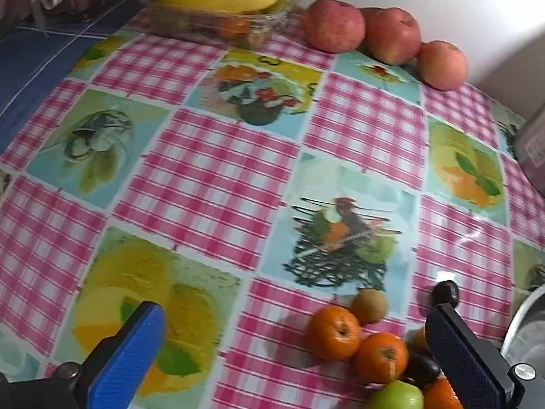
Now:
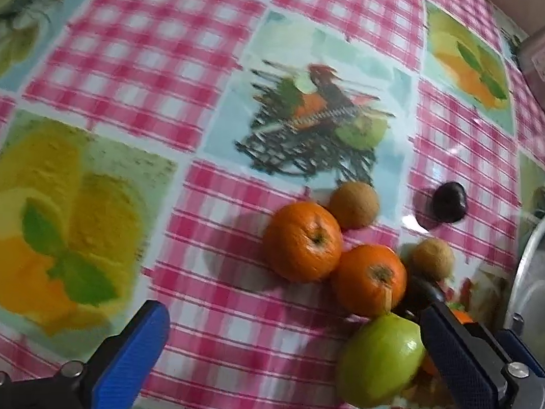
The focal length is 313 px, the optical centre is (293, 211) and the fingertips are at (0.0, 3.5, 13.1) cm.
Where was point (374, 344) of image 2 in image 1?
[384, 401]
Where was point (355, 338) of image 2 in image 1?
[371, 399]
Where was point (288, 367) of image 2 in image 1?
out of view
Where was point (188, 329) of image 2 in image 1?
[251, 393]
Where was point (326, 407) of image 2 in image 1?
out of view
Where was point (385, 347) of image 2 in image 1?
[392, 402]
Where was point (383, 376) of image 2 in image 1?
out of view
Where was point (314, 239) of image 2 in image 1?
[340, 331]
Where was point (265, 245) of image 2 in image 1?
[306, 336]
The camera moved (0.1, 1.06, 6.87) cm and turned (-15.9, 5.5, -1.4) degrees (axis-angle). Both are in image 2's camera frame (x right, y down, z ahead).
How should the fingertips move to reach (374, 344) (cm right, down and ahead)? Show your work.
Match in image 1: (384, 401)
Lens distortion: too large to triangulate
Depth ≈ 12.9 cm
Right of the camera ≈ 3.6 cm
Down from the camera ≈ 6.0 cm
From the fingertips = (right, down, depth) − fingertips = (3.6, 6.0, 12.9) − (0.0, 3.5, 13.1) = (3.6, 2.5, -0.2) cm
Between the fingers? no
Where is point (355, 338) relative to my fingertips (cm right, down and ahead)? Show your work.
Match in image 1: (371, 399)
Lens distortion: too large to triangulate
Depth ≈ 13.8 cm
Right of the camera ≈ 3.0 cm
Down from the camera ≈ 6.0 cm
From the fingertips = (right, down, depth) − fingertips = (3.0, 6.0, 13.8) − (0.0, 3.5, 13.1) = (3.0, 2.5, 0.7) cm
Between the fingers? no
